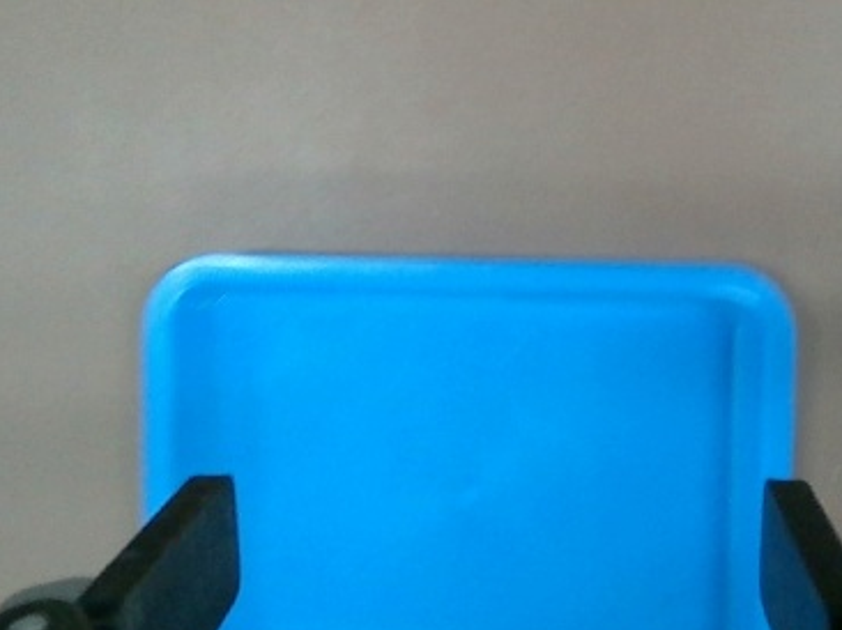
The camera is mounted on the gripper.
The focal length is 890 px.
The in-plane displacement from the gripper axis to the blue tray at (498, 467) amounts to 2.1 centimetres left and 11.5 centimetres down.
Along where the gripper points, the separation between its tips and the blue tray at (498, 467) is 30.8 centimetres.
